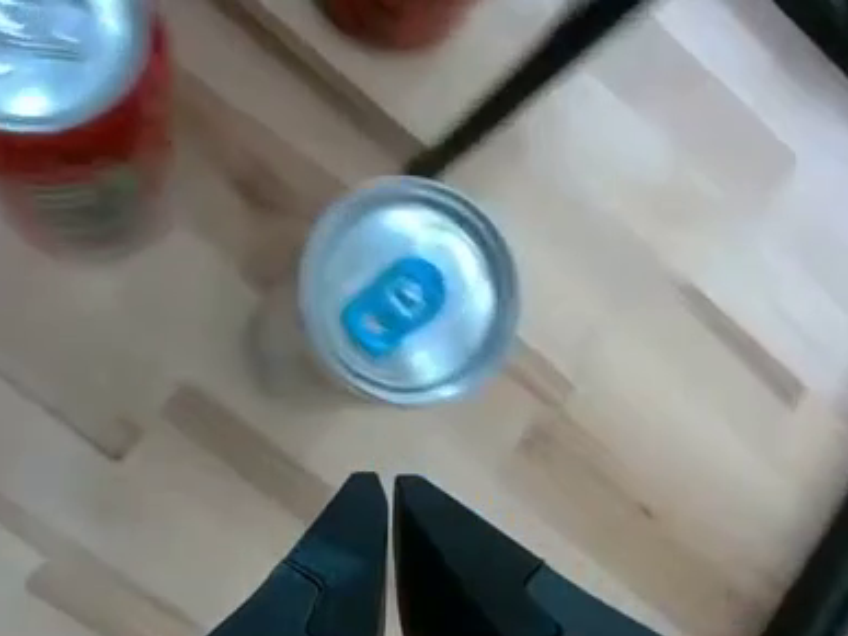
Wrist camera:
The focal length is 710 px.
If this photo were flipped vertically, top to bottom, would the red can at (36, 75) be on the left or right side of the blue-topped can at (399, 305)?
left

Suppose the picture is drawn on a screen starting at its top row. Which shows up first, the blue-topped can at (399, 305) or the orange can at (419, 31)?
the orange can

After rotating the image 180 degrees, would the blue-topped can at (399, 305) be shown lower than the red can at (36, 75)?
no

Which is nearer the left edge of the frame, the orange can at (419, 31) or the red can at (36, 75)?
the red can

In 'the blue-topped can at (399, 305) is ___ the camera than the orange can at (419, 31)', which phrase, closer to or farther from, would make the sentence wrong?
farther from

